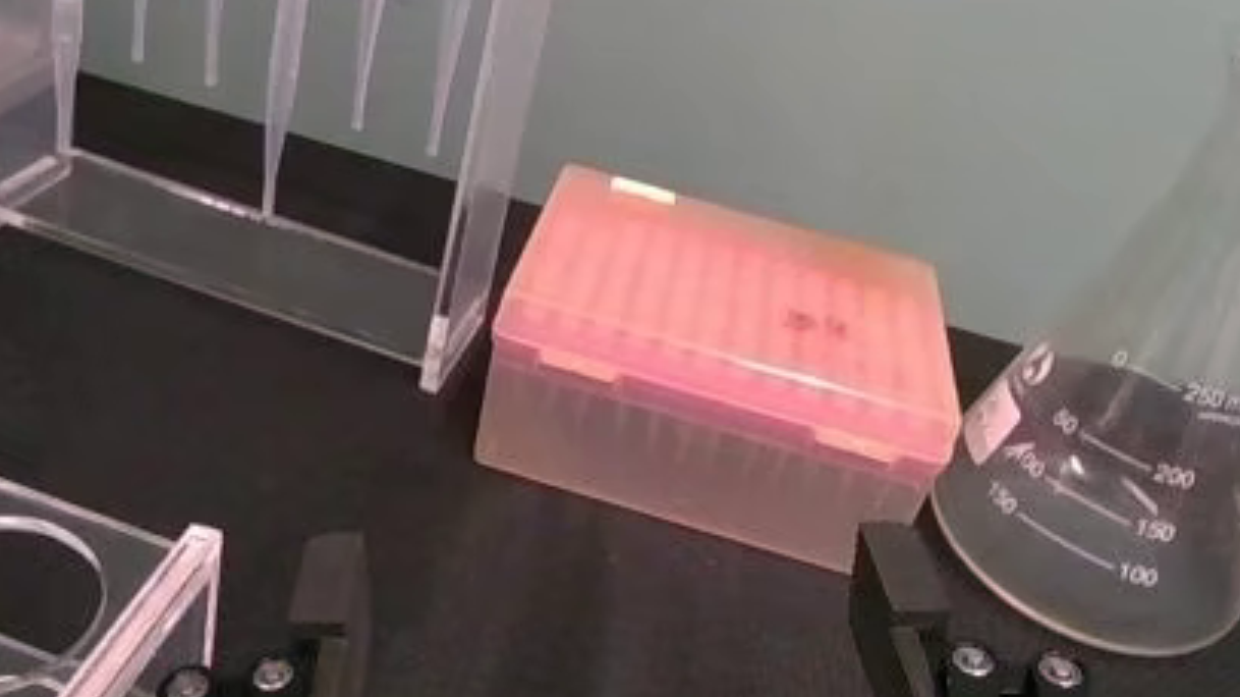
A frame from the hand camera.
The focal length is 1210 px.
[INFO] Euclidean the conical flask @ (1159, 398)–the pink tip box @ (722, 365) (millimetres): 104
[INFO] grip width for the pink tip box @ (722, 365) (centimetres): 11.2
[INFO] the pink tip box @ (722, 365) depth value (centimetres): 29.3
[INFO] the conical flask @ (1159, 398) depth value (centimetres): 28.7
